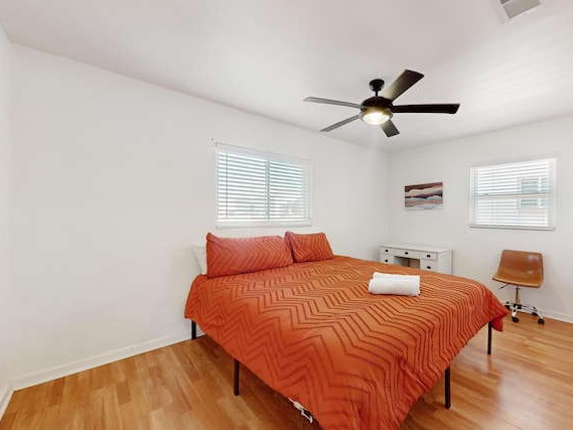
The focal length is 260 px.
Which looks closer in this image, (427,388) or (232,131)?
(427,388)

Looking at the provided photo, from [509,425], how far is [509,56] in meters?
2.48

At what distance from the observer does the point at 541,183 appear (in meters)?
3.19

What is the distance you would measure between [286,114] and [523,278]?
3528 millimetres

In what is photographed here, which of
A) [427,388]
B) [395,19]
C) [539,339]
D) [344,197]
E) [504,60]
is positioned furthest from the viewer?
[344,197]

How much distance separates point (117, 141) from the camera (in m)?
2.30

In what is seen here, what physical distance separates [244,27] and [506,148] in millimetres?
3696

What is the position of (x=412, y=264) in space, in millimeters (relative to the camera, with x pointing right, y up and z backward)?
(2166, -845, -4375)

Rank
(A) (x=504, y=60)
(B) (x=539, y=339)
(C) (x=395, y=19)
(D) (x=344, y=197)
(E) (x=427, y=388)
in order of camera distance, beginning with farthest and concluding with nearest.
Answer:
(D) (x=344, y=197) → (B) (x=539, y=339) → (A) (x=504, y=60) → (C) (x=395, y=19) → (E) (x=427, y=388)

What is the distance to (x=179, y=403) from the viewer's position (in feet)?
5.69

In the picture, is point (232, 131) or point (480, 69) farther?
point (232, 131)

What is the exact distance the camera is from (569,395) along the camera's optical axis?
1721 millimetres

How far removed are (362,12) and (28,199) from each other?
103 inches

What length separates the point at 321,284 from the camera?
82.2 inches

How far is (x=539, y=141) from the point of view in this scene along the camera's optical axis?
10.4 feet

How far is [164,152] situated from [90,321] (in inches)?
61.9

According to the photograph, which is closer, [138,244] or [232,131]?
[138,244]

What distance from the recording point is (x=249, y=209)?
312 cm

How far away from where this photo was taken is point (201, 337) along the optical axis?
2.68 m

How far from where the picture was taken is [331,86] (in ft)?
7.82

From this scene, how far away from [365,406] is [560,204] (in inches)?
147

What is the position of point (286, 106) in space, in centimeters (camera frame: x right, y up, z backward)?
(1, 120, -288)

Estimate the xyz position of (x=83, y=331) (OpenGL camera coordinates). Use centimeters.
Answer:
(-163, -94, -214)
